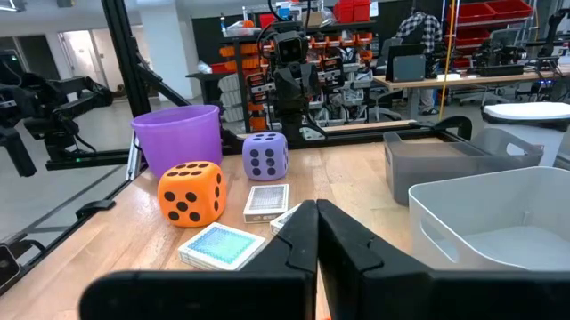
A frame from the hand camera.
Horizontal direction for moving the grey bin at column 432, row 161 to the orange die? (left/right)
left
Would the fingertips overshoot the level of the grey bin at column 432, row 161 were the gripper moved 10 centimetres forward along its axis?
No
